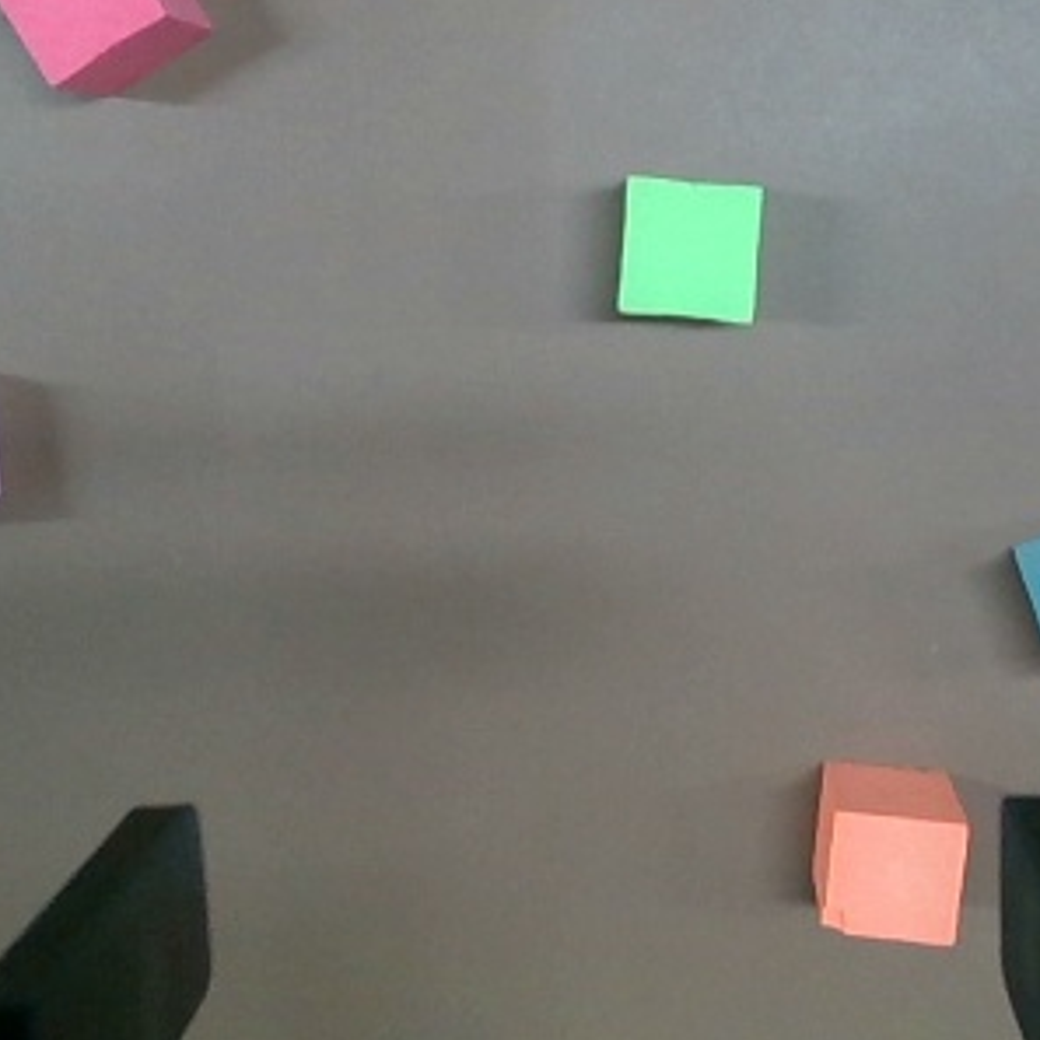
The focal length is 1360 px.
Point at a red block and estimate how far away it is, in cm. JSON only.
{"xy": [891, 824], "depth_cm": 61.6}
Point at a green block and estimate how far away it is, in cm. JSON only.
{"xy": [691, 232], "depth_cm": 59.2}
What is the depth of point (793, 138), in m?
0.641
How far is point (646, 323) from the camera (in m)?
0.649
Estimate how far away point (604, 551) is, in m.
0.659
